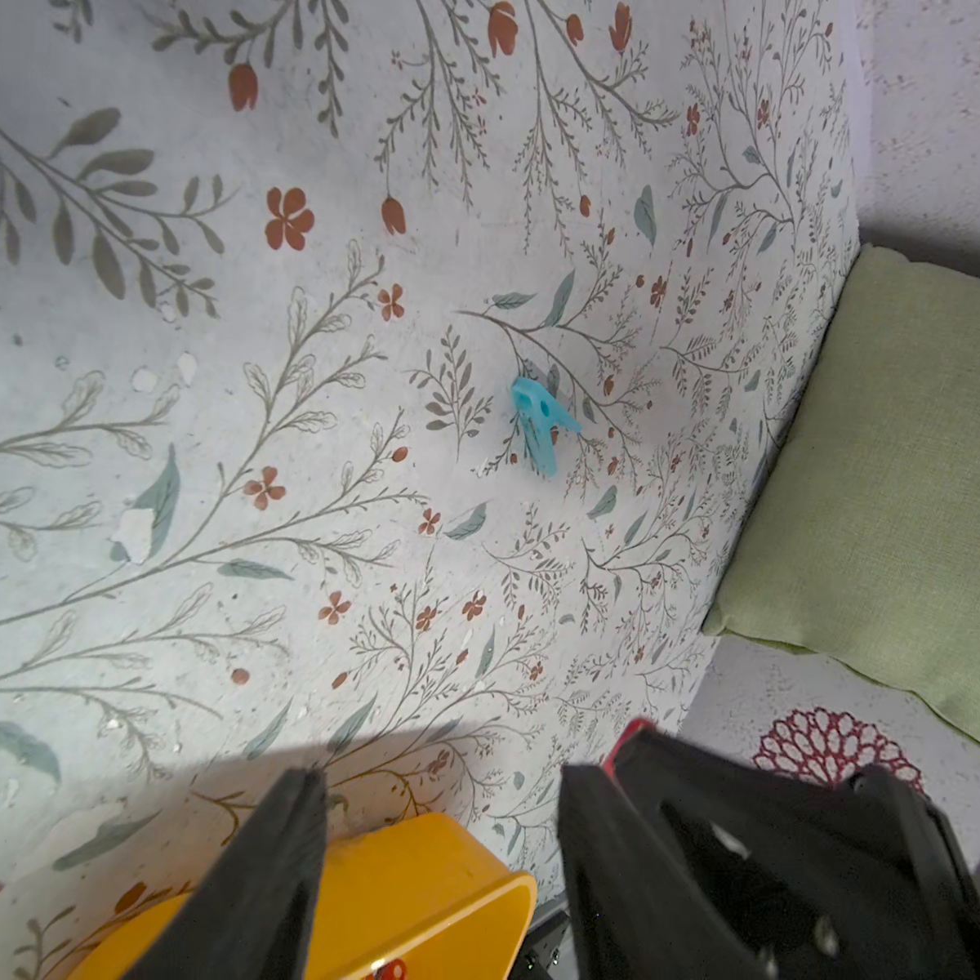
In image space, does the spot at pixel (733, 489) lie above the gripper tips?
yes
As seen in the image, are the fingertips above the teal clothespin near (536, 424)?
no
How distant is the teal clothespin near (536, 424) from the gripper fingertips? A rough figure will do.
about 0.19 m
